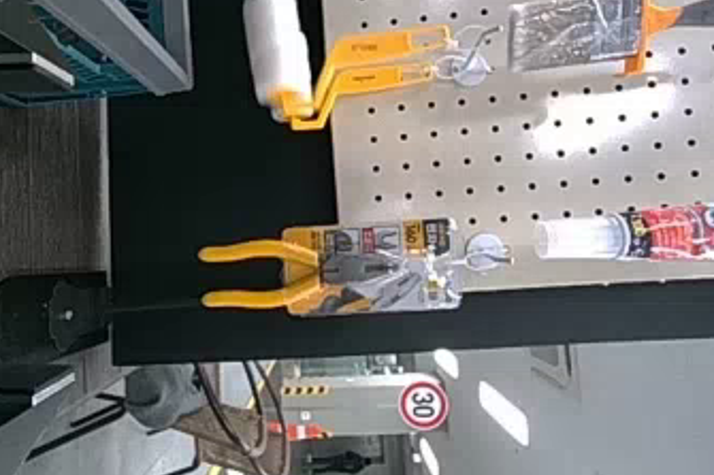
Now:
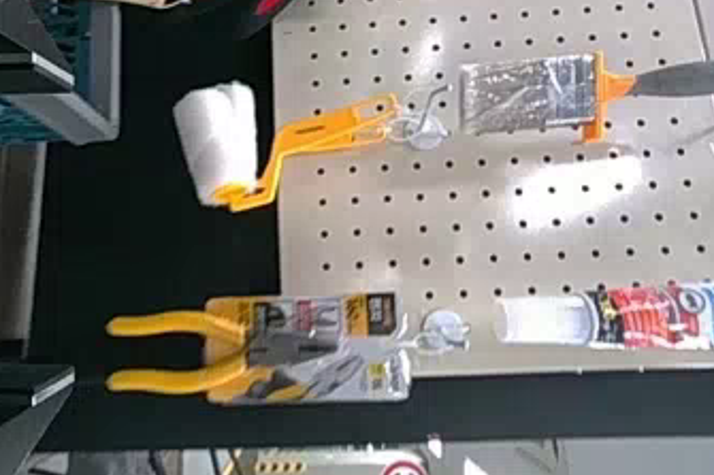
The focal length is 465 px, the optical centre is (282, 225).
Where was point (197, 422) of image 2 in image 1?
[264, 337]
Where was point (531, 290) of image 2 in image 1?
[566, 214]
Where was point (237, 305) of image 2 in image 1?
[309, 234]
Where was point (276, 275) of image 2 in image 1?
[333, 207]
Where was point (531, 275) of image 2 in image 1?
[567, 200]
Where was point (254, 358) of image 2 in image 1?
[327, 277]
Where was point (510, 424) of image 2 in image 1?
[541, 332]
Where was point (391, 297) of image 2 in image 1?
[444, 222]
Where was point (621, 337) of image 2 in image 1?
[649, 251]
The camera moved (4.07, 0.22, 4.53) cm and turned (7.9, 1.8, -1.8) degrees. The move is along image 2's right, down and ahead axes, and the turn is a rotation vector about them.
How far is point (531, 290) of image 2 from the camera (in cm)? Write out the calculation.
Same point in image 1: (566, 214)
Lens distortion: small
Without the rotation = (566, 214) rotated by (-7.9, -1.8, 1.8) degrees = (548, 287)
Parallax in x = 548 - 531 = 17 px
Pixels from centre = 548 - 282 = 266 px
Depth = (focal length * move right - pixels from centre * move ahead) / parallax = (465 * 4.07 - 266 * 4.53) / 17 = (1892.55 - 1204.98) / 17 = 687.57 / 17 = 40.4 cm
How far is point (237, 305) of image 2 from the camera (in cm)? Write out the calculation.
Same point in image 1: (309, 234)
Lens distortion: small
Without the rotation = (309, 234) rotated by (-7.9, -1.8, 1.8) degrees = (293, 299)
Parallax in x = 293 - 237 = 56 px
Pixels from centre = 293 - 282 = 11 px
Depth = (focal length * move right - pixels from centre * move ahead) / parallax = (465 * 4.07 - 11 * 4.53) / 56 = (1892.55 - 49.83) / 56 = 1842.72 / 56 = 32.9 cm
